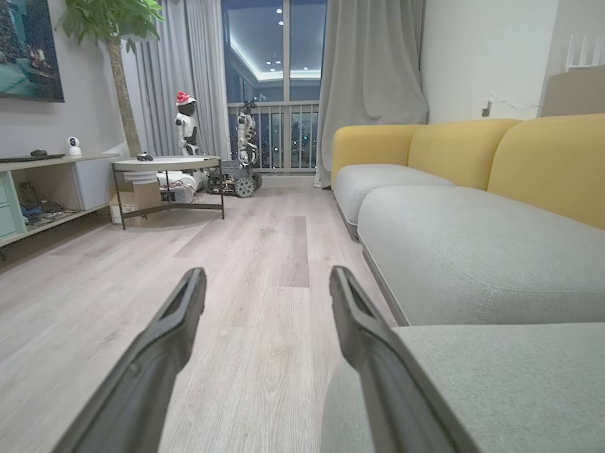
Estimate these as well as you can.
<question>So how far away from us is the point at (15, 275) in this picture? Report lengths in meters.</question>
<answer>1.366 m.</answer>
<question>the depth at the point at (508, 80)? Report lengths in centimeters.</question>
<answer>199.5 cm.</answer>
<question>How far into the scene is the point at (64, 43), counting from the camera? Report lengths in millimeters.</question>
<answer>2079 mm.</answer>
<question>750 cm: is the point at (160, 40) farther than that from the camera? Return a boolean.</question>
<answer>False</answer>
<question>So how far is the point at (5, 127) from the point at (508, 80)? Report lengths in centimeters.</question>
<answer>299.2 cm.</answer>
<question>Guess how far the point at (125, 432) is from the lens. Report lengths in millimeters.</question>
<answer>61 mm.</answer>
